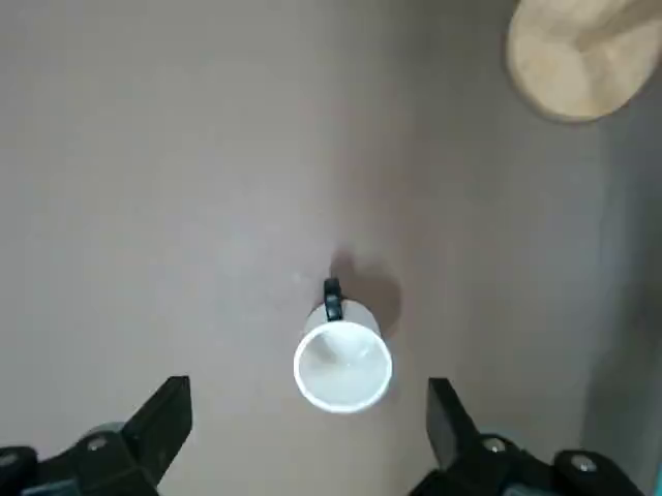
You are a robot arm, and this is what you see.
[request] Is the small plain white cylindrical mug sitting left or right of the fingertips?
[reply] right
[request] Going 50 cm along the direction the fingers point: short of the small plain white cylindrical mug still?
[reply] no
